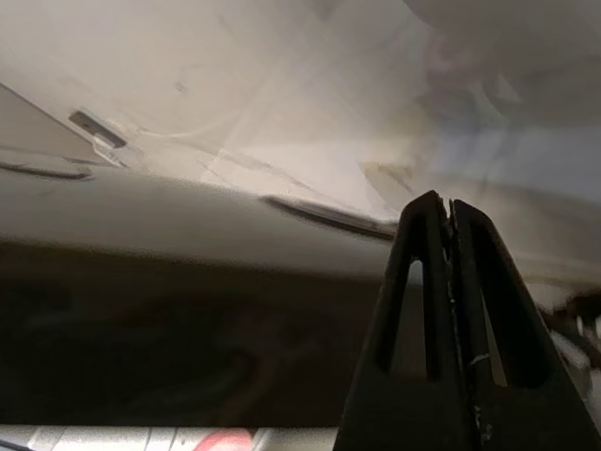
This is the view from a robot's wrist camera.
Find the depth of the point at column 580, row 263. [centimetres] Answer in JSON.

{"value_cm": 42.3}

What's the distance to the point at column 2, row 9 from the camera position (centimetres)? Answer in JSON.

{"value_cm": 65.6}

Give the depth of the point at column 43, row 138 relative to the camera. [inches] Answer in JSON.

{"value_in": 42.4}

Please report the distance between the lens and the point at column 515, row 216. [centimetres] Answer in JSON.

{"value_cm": 41.5}

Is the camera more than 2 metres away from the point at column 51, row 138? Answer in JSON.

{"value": false}

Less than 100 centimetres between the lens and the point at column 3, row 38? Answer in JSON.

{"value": true}

